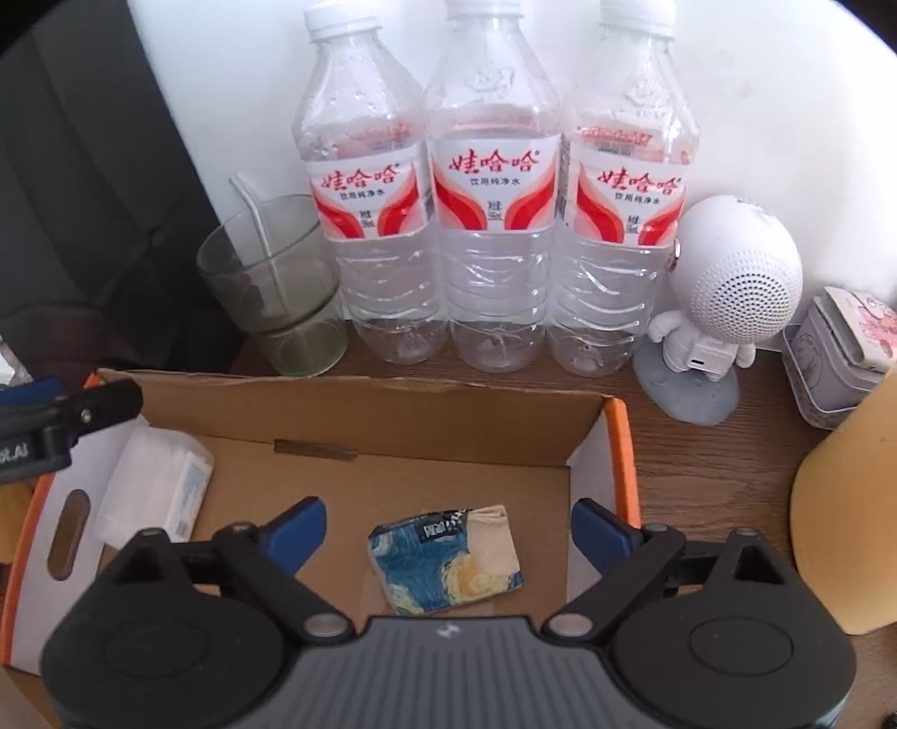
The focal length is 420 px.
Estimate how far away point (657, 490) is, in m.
0.217
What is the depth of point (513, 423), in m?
0.200
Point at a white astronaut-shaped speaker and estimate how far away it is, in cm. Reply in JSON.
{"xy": [736, 279], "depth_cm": 16.1}
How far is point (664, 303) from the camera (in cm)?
21.9
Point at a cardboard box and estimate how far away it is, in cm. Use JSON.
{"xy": [384, 451], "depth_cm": 23.7}
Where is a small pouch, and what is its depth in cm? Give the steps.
Pixel: (437, 560)
Edge pixels: (379, 575), (513, 542)
Size in the image = √((513 - 379)² + (575 - 542)²) = 138 px
True size ≈ 6.4 cm
Depth = focal length × true size / size in the image = 420 × 6.4 / 138 = 19.5 cm
